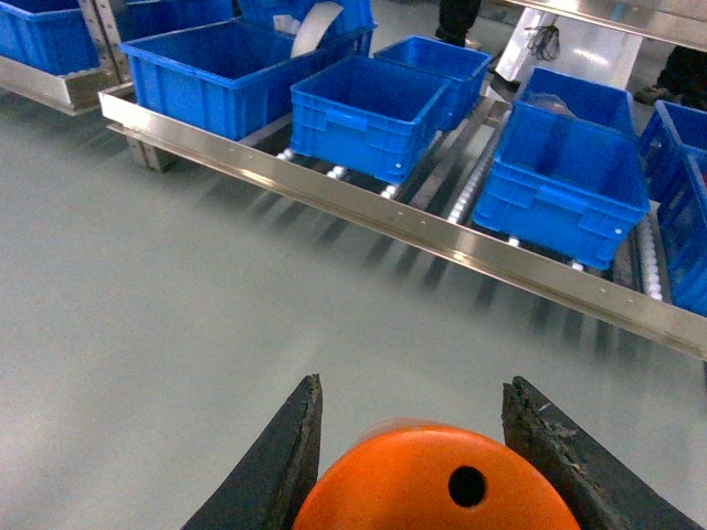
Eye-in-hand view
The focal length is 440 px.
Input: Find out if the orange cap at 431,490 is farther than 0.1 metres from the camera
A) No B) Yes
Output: A)
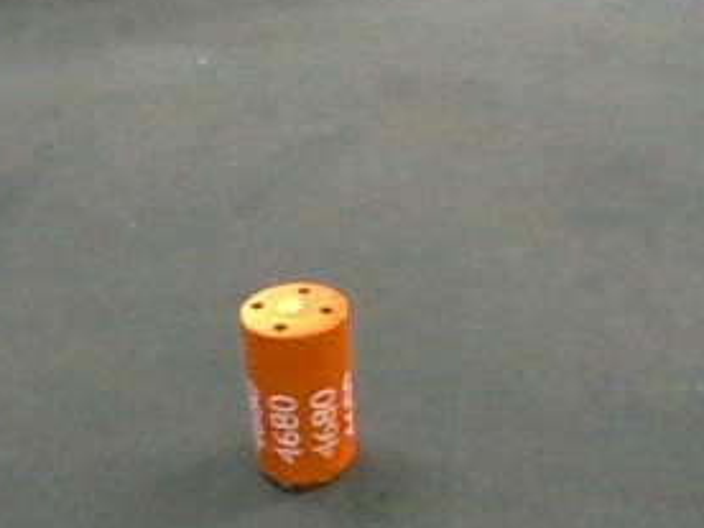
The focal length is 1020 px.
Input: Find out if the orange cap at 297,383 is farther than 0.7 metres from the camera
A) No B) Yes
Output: A)
